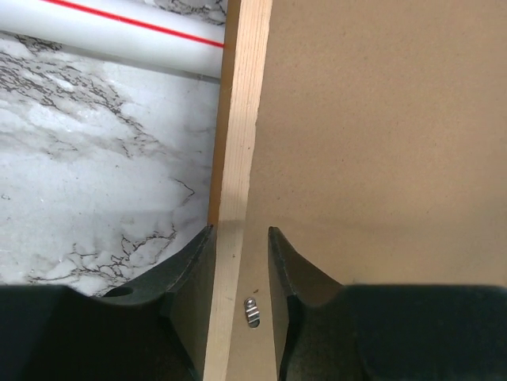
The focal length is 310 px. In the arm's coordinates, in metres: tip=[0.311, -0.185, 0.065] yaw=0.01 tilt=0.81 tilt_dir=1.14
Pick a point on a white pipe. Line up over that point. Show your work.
White pipe: pixel (81, 24)
Spot straight below the gripper: (236, 229)
Offset right in the image ≈ -0.063 m
Offset up in the image ≈ 0.093 m
Image right, in the arm's axes = (cos(yaw), sin(yaw)) = (cos(0.01), sin(0.01)) = (1.000, 0.010)
Image up, in the arm's axes = (-sin(yaw), cos(yaw)) = (-0.010, 1.000)
Move = offset right × image right + offset up × image up = -0.063 × (1.000, 0.010) + 0.093 × (-0.010, 1.000) = (-0.064, 0.092) m
Target = tip + move = (0.311, -0.185) + (-0.064, 0.092) = (0.247, -0.093) m
Distance to move = √((-0.064)² + 0.092²) = 0.112 m
Lined up before moving (within 0.02 m)? 0.112 ≥ 0.02, so no
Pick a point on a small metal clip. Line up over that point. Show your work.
Small metal clip: pixel (252, 313)
Spot straight below the gripper: (236, 229)
Offset right in the image ≈ 0.019 m
Offset up in the image ≈ -0.063 m
Image right, in the arm's axes = (cos(yaw), sin(yaw)) = (cos(0.01), sin(0.01)) = (1.000, 0.010)
Image up, in the arm's axes = (-sin(yaw), cos(yaw)) = (-0.010, 1.000)
Move = offset right × image right + offset up × image up = 0.019 × (1.000, 0.010) + (-0.063) × (-0.010, 1.000) = (0.020, -0.063) m
Target = tip + move = (0.311, -0.185) + (0.020, -0.063) = (0.331, -0.248) m
Distance to move = √(0.020² + (-0.063)²) = 0.066 m
Lined up before moving (within 0.02 m)? 0.066 ≥ 0.02, so no
